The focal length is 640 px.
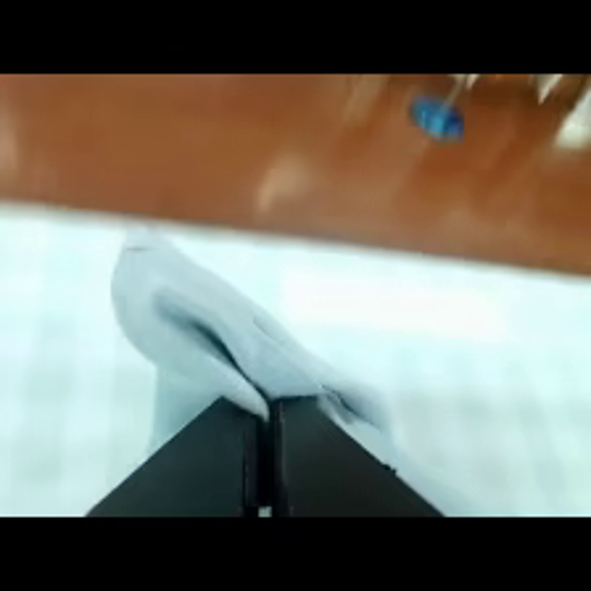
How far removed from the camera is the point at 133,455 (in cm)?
58.1

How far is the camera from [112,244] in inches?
28.13
